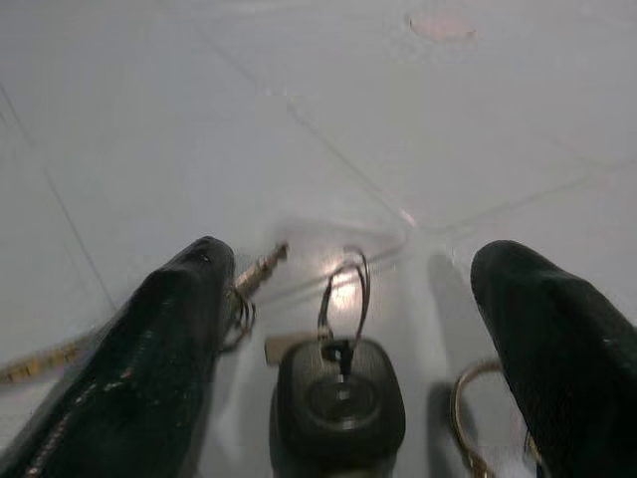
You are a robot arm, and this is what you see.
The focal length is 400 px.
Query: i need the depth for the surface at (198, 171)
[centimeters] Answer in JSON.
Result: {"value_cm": 16.7}
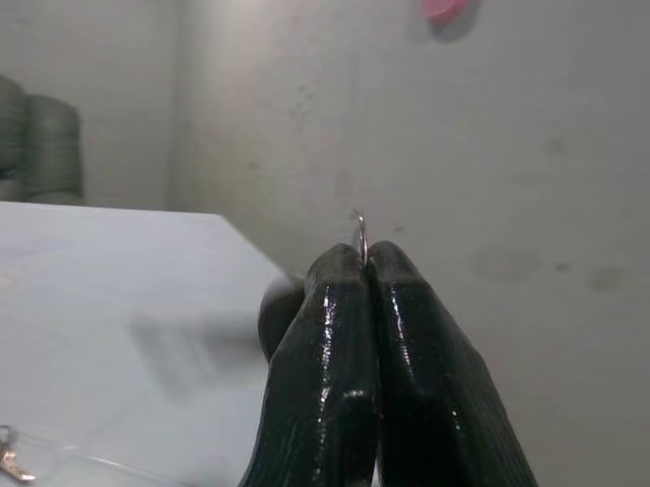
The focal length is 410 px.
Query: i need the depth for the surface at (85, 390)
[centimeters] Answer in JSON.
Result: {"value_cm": 34.6}
